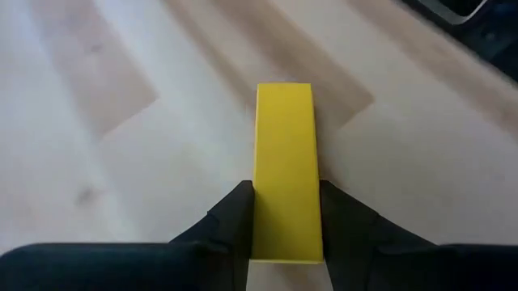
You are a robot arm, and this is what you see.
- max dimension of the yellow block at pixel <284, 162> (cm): 7.4
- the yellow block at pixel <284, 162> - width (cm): 2.5
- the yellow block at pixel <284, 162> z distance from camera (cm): 10.2
